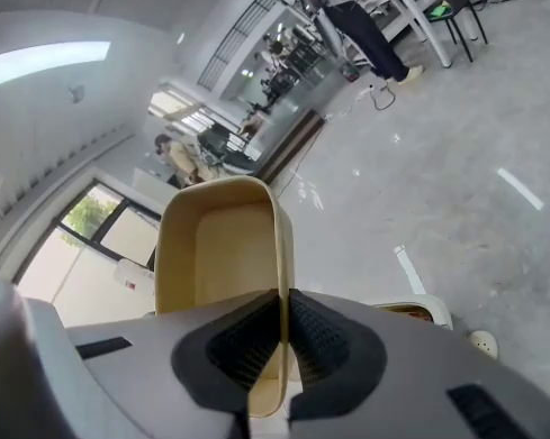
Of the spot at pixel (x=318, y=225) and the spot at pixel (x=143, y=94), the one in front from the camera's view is the spot at pixel (x=318, y=225).
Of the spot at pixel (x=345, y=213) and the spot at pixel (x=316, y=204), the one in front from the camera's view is the spot at pixel (x=345, y=213).
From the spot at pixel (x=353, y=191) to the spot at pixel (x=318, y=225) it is 14.5 in.
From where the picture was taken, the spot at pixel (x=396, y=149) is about 35.0 in away.
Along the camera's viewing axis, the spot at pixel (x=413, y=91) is 34.0 in out.
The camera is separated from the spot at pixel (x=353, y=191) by 43.2 in.
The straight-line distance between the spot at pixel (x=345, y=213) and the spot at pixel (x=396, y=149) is 21.5 in.
